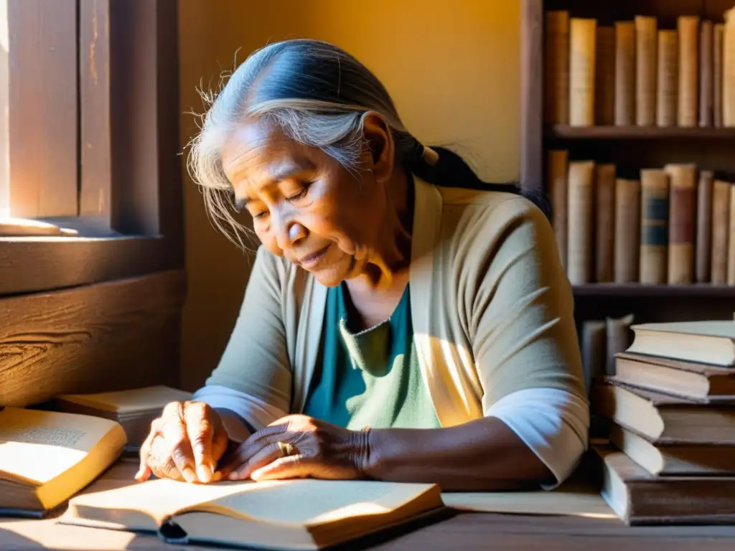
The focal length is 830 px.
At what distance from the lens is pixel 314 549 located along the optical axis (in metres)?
0.79

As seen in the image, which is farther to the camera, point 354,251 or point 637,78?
point 637,78

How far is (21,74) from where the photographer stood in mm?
1778

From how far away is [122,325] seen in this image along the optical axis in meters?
1.72

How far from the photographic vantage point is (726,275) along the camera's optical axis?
2.03 meters

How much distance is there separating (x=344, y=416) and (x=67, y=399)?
0.49m

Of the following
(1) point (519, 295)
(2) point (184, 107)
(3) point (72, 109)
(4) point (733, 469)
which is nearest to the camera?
(4) point (733, 469)

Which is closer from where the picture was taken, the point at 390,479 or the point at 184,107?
the point at 390,479

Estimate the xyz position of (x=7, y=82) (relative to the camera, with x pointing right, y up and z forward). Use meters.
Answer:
(-0.77, 0.41, 1.78)

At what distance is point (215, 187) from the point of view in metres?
1.39

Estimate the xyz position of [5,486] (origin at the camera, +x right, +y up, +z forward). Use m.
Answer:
(-0.43, -0.25, 0.97)

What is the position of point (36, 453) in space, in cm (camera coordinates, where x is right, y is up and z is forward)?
(-43, -23, 108)

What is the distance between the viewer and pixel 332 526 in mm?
811

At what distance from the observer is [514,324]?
3.87 feet

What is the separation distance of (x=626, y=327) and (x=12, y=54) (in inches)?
61.5

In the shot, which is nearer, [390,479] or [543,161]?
[390,479]

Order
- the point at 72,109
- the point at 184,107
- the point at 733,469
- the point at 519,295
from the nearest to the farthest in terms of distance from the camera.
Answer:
the point at 733,469 < the point at 519,295 < the point at 72,109 < the point at 184,107

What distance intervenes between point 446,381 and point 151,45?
1.12 m

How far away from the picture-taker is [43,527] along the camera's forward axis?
916 millimetres

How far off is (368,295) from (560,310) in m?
0.36

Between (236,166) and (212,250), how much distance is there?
1.04 m

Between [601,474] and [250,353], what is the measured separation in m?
0.63

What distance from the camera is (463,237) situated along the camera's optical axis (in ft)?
4.32
